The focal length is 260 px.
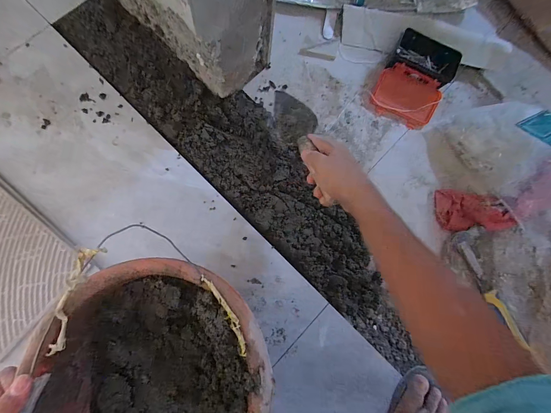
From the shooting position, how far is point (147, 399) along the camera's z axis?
0.355m

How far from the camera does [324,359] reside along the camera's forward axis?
1.628ft

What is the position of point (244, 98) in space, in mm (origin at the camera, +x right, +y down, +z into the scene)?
(-67, -231, 565)

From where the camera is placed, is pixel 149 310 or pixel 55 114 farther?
pixel 55 114

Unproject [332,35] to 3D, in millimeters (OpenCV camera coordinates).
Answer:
(132, -399, 615)

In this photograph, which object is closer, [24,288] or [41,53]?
[24,288]

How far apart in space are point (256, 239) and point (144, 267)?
23.9 centimetres

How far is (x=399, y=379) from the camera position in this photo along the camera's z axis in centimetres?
49.3

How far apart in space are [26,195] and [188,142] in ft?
0.987

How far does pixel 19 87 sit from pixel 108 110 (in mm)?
169

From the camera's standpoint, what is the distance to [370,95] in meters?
0.600

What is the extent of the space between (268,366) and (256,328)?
0.044 metres

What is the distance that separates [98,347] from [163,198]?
0.260 m

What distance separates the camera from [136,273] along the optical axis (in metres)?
0.309

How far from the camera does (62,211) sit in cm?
48.0

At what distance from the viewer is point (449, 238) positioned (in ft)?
1.851

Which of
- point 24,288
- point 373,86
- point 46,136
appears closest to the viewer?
point 24,288

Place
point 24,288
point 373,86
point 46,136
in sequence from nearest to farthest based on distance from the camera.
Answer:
point 24,288
point 46,136
point 373,86

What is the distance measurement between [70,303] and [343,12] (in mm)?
731

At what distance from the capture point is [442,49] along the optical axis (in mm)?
584

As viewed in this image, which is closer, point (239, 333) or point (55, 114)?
point (239, 333)

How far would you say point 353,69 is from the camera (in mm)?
608

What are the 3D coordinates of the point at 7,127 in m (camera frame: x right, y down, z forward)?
(-0.511, -0.151, 0.504)
